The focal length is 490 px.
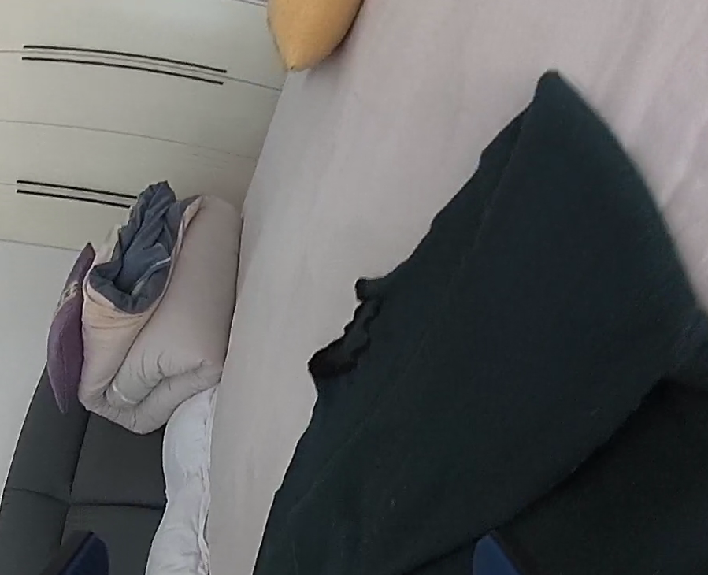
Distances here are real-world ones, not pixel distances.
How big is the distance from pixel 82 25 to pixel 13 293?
4.741ft

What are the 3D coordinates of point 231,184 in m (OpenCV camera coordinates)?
(-0.657, -0.586, 2.592)

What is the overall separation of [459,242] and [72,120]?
8.255ft

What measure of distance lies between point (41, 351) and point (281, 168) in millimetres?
1682

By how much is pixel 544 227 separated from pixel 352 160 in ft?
1.26

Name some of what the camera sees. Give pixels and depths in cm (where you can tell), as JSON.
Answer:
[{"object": "grey sofa", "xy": [67, 506], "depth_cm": 132.4}, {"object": "purple cushion", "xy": [67, 341], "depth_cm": 124.4}, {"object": "bed sheet", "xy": [681, 10]}]

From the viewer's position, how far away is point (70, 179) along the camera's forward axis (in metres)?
2.31

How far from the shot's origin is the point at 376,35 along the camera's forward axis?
0.56 meters

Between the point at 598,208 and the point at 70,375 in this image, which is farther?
the point at 70,375

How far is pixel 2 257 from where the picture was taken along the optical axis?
2278 mm

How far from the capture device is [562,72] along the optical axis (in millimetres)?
221

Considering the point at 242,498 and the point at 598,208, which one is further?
the point at 242,498

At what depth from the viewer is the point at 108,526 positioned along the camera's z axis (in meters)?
1.31

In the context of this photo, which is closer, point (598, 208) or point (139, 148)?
point (598, 208)

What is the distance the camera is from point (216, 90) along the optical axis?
88.84 inches

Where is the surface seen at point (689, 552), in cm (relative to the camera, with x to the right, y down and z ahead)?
(9.6, 6.4, 9.5)

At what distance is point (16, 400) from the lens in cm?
169.0

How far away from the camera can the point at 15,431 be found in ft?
5.18
